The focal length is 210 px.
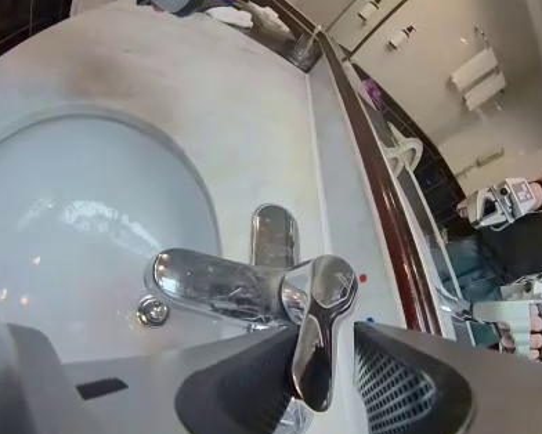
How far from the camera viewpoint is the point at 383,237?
21.4cm

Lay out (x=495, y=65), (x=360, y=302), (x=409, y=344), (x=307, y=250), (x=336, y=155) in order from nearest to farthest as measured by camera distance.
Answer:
(x=409, y=344) → (x=360, y=302) → (x=307, y=250) → (x=336, y=155) → (x=495, y=65)

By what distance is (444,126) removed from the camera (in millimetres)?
1236

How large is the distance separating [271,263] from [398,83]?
5.048ft

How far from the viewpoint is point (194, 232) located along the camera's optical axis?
26.0 centimetres

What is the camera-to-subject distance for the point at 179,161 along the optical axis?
0.921ft

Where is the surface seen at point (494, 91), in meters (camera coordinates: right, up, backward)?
(1.536, 0.943, -0.798)

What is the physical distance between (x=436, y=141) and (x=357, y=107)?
5.603 feet

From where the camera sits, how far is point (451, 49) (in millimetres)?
761

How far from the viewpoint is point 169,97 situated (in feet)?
0.998

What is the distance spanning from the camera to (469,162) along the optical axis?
1.124 metres

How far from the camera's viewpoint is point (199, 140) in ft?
0.967

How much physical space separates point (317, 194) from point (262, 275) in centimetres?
23.1

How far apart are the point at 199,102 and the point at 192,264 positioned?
0.309m

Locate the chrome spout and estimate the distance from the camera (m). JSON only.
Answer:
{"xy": [206, 284], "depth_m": 0.125}

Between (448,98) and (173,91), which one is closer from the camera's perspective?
(173,91)

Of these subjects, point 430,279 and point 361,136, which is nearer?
point 430,279

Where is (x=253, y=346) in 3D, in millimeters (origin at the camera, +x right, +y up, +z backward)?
(-9, -53, -80)
